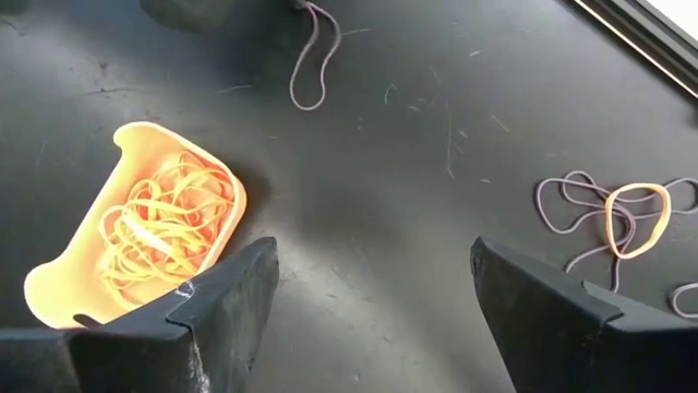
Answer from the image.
In which direction and by how much should the end effector translate sideways to align with the shallow orange plastic basket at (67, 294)? Roughly is fine.
Left: 9 inches
Going 6 inches along the direction the fingers point: short of the shallow orange plastic basket still?
No
Relative to the claw's center line in the wrist camera, how far up or down is the shallow orange plastic basket? Roughly is fine.
Down: 4 inches
